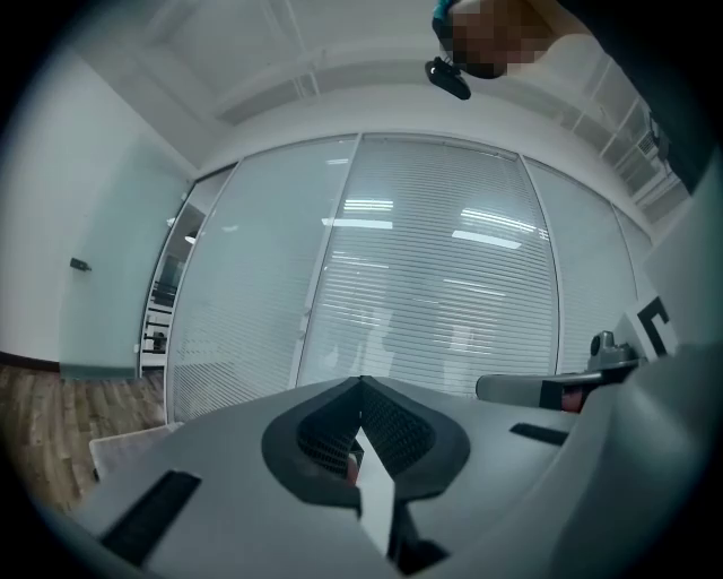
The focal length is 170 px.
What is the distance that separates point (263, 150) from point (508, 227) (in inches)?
72.74

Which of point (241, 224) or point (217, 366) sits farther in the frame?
point (241, 224)

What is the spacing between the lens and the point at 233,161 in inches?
46.42

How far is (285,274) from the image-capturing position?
0.75 metres

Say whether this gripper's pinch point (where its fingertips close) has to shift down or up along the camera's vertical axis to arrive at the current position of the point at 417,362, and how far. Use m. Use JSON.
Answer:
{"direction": "down", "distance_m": 0.216}

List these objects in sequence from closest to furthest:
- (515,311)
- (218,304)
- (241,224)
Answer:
(515,311)
(218,304)
(241,224)

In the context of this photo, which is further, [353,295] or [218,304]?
[218,304]

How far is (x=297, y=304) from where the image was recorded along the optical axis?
2.298 feet

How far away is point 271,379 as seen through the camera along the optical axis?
64.1 cm

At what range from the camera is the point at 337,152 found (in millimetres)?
922

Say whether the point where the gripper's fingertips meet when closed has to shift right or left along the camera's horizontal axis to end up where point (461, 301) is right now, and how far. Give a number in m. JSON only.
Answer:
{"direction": "right", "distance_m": 0.378}

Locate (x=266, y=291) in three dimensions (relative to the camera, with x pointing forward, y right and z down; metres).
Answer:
(0.744, -0.457, 0.008)

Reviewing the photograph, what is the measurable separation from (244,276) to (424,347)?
3.001ft

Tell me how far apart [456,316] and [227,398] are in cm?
114.7

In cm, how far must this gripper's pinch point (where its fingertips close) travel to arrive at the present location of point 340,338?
56.5

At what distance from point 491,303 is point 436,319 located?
9.68 inches

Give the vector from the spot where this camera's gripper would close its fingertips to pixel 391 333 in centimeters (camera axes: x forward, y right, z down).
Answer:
(51.5, 10.1, 11.1)

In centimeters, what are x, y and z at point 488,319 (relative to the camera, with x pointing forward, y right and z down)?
(57.4, 49.4, 11.8)

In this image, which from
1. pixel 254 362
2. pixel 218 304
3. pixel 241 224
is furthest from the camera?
pixel 241 224

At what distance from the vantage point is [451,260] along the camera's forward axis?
0.66 meters

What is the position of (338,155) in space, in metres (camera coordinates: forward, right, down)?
(0.911, -0.153, -0.849)

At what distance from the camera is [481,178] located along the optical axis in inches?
29.01

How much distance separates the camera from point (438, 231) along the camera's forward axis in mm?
695

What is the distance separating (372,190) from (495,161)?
2.773 ft

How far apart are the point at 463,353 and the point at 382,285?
40.9 centimetres

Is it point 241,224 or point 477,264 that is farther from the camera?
point 241,224

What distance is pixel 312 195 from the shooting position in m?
0.85
